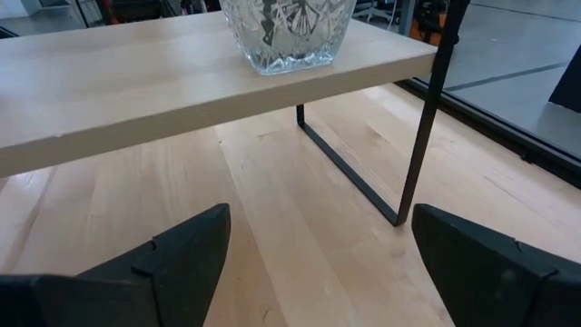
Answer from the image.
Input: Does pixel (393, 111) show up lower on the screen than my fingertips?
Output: no
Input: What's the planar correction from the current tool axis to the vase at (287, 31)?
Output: left by 1.3 cm, then up by 6.5 cm
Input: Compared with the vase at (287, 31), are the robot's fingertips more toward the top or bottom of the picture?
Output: bottom
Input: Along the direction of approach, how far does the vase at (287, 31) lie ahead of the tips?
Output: 4.9 cm
